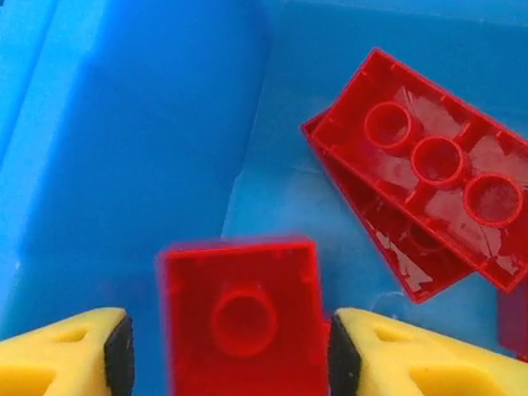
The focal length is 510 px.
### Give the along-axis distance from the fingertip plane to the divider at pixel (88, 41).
Approx. 2.3 cm.

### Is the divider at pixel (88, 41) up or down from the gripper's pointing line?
Up.

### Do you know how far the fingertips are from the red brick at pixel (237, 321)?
Approx. 2.1 cm.

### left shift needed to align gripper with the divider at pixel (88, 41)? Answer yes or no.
Yes.

